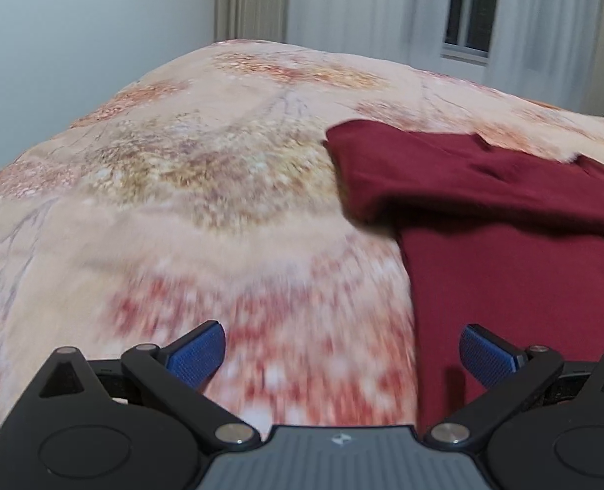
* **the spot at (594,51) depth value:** 73.0 inches
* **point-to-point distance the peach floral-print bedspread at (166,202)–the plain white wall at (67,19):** 59.3 inches
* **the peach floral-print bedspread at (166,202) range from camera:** 9.9 inches
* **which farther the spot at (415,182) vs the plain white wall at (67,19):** the plain white wall at (67,19)
